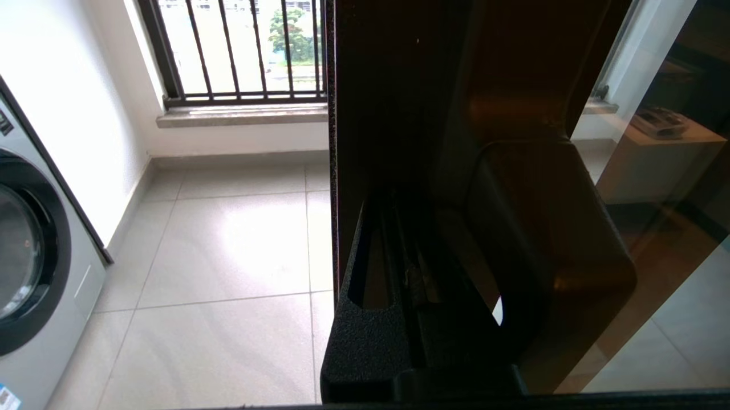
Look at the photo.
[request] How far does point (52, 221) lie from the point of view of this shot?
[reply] The camera is 99.6 cm from point (52, 221).
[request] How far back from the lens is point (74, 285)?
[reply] 111.1 cm, roughly.
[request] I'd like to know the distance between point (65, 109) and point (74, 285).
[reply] About 57.2 cm.
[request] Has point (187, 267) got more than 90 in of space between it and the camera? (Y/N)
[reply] N
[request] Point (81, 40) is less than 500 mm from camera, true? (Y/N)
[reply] N
